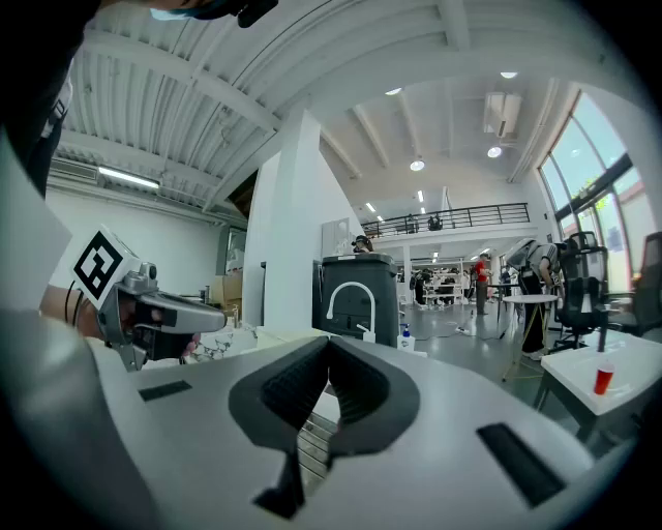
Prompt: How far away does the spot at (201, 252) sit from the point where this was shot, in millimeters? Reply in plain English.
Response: The estimated depth of the spot at (201, 252) from the camera is 3048mm.

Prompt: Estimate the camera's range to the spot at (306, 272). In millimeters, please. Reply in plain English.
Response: Measured from the camera, the spot at (306, 272) is 1026mm away.

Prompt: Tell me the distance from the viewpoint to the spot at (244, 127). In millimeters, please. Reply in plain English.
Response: The spot at (244, 127) sits 1401mm from the camera.

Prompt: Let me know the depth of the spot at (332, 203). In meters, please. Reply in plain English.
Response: Measured from the camera, the spot at (332, 203) is 3.123m away.

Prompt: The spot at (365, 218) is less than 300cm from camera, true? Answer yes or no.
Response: No.

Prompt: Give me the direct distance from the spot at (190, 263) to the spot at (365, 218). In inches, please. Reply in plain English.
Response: The straight-line distance between the spot at (190, 263) and the spot at (365, 218) is 245.4in.

